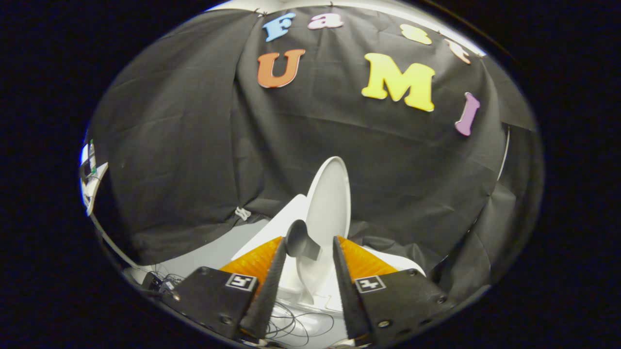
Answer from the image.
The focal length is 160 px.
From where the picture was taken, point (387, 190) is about 91 cm away.
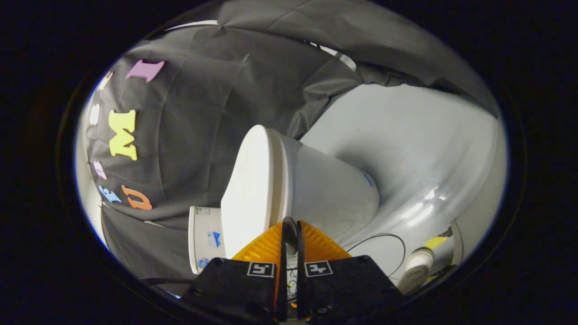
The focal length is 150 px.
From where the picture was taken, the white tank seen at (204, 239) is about 40 cm away.
